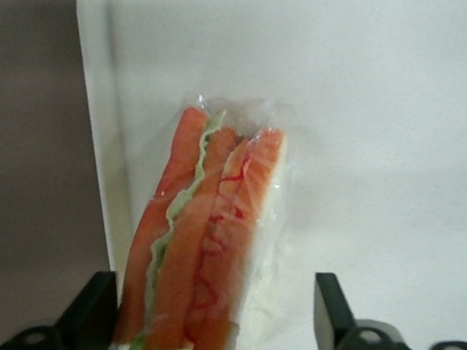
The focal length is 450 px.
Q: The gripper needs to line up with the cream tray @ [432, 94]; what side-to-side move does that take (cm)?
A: Right 10.2 centimetres.
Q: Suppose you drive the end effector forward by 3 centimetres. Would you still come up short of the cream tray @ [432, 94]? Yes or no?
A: Yes.
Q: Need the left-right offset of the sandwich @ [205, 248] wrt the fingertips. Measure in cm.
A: Left 0.5 centimetres.
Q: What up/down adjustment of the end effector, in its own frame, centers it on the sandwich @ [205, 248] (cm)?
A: Up 1.4 centimetres.
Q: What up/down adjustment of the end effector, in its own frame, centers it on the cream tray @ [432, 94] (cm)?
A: Up 6.7 centimetres.
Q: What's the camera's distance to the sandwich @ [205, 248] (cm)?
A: 16.4 centimetres.
